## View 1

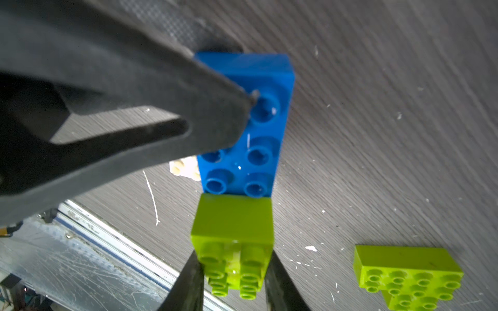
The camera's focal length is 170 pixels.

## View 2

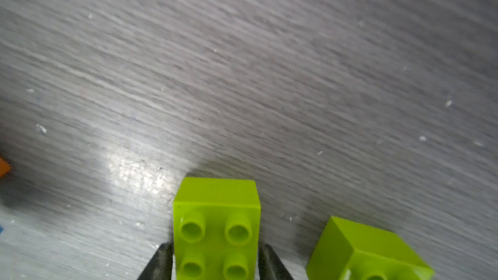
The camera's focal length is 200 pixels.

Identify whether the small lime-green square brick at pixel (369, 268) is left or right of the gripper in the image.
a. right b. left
a. right
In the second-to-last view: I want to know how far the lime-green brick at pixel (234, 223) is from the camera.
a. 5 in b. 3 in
b. 3 in
